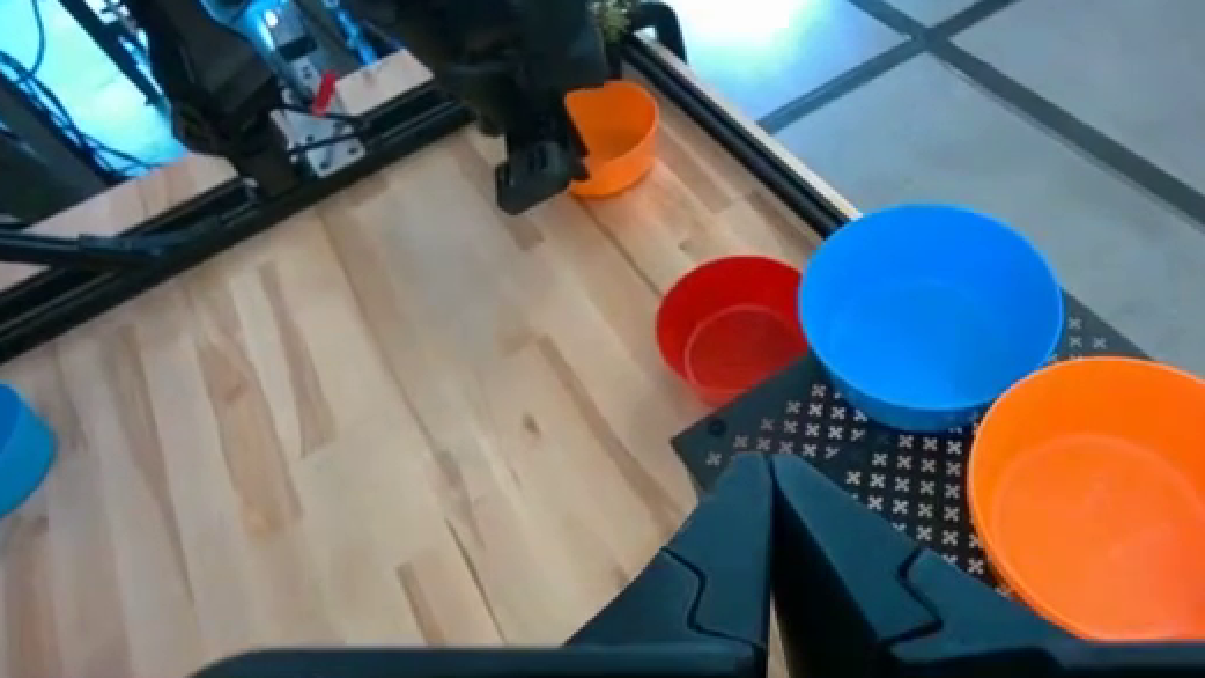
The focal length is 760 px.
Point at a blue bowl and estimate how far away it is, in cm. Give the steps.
Location: (12, 436)
Edges: (15, 389), (15, 507)
Span in the image = 507 - 389 = 118 px
Real span ≈ 9.3 cm
Depth = focal length · real span / span in the image = 760 · 9.3 / 118 = 59.9 cm
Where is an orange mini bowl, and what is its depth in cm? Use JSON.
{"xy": [1143, 517], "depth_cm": 31.5}
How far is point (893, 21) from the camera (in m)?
2.205
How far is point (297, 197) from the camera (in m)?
0.737
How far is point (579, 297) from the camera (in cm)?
63.0
